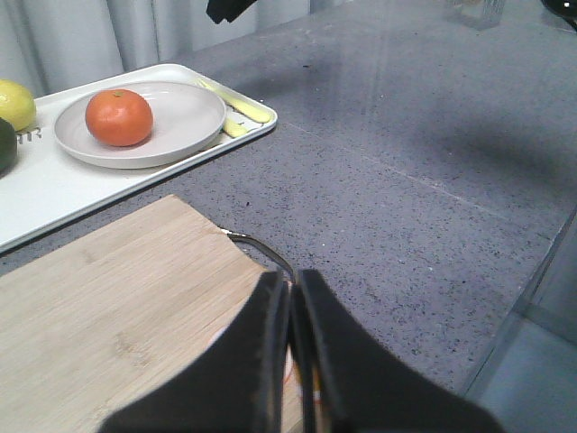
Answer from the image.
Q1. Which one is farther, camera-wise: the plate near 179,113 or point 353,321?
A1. The plate near 179,113.

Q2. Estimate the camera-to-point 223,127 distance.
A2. Around 556 mm.

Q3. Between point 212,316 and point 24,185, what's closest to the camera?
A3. Point 212,316.

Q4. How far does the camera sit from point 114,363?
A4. Around 288 mm.

